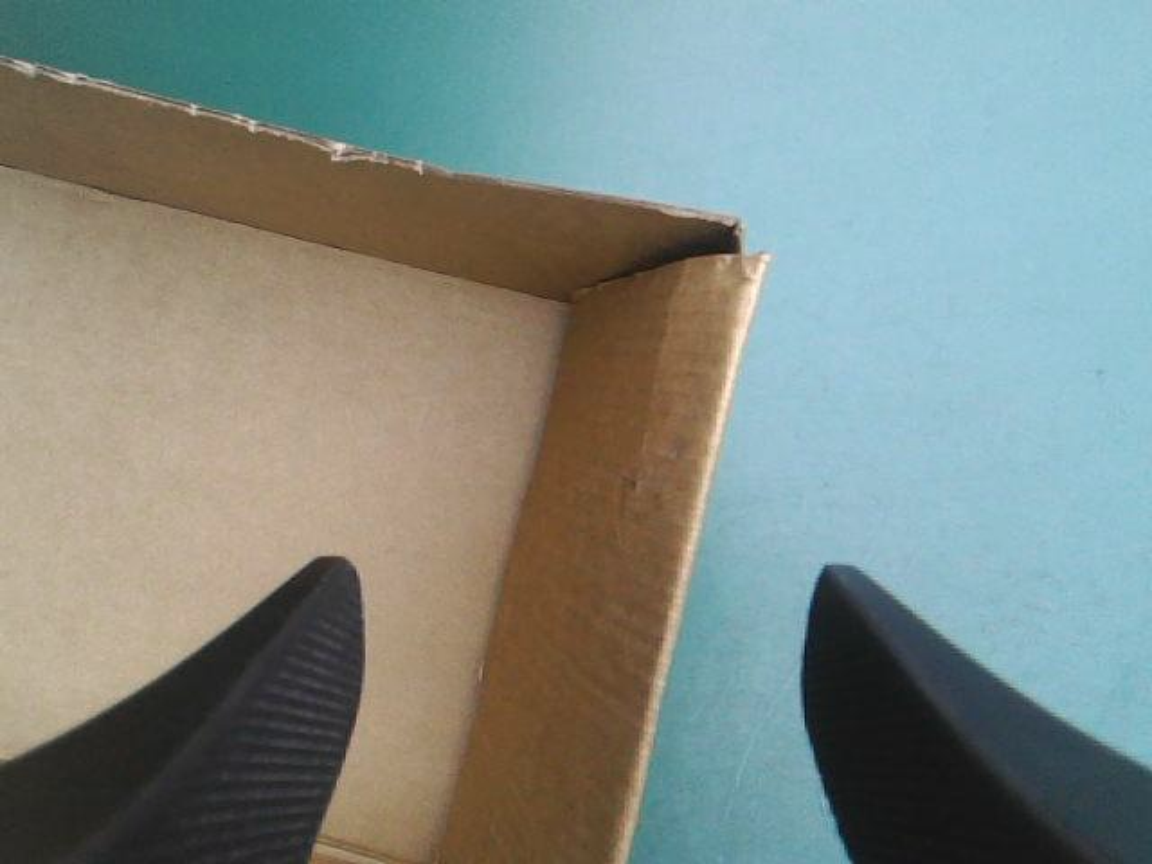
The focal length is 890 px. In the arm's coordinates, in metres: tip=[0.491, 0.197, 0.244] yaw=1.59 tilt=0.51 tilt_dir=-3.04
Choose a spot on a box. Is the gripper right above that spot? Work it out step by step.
Box: pixel (290, 346)
Going straight down, the gripper lands at: (596, 566)
Offset right in the picture ~ -0.095 m
Offset up in the picture ~ 0.066 m
Picture right, in the arm's axes = (cos(yaw), sin(yaw)) = (cos(1.59), sin(1.59)) = (-0.019, 1.000)
Picture up, in the arm's axes = (-sin(yaw), cos(yaw)) = (-1.000, -0.019)
Move = offset right * picture right + offset up * picture up = -0.095 * (-0.019, 1.000) + 0.066 * (-1.000, -0.019) = (-0.064, -0.096) m
Goal = tip + move = (0.491, 0.197) + (-0.064, -0.096) = (0.427, 0.101) m
Distance to move = sqrt((-0.064)**2 + (-0.096)**2) = 0.115 m
Lined up (within 0.02 m)? 0.115 >= 0.02, so no
